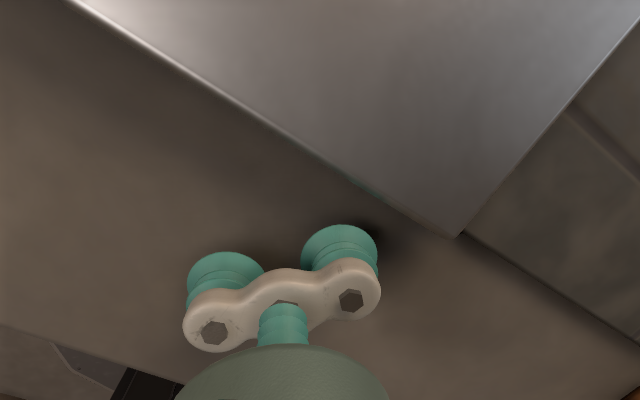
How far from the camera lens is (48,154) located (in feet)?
0.370

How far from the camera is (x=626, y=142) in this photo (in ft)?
0.429

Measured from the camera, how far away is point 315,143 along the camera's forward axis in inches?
4.02

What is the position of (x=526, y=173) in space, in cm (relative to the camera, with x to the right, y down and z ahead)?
(8.8, -1.1, 13.1)

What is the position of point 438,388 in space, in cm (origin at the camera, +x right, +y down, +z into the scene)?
(7.1, 11.3, 18.4)

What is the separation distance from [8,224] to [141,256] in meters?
0.049

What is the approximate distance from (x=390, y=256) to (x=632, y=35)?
0.411 ft

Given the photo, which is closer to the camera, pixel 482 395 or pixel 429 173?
pixel 429 173

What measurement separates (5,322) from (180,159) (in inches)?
4.39

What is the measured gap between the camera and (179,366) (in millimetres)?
156

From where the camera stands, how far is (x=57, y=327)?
0.458 feet

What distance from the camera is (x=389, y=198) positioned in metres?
0.113

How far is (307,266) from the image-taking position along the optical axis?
0.415ft

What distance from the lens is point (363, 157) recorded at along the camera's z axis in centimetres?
10.6

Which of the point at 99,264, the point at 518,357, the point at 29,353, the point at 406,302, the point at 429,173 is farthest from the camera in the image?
the point at 29,353

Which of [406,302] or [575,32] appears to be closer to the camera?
[575,32]

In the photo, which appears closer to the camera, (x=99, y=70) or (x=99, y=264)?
(x=99, y=70)

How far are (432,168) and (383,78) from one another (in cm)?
3.6

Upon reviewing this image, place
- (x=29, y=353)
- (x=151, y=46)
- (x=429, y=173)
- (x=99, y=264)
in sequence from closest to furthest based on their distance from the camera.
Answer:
1. (x=151, y=46)
2. (x=429, y=173)
3. (x=99, y=264)
4. (x=29, y=353)

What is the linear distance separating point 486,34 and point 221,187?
0.107 metres

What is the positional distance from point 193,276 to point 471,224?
12.1 centimetres

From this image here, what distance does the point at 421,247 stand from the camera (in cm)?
14.6

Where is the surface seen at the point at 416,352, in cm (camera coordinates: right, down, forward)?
(5.4, 8.5, 17.1)
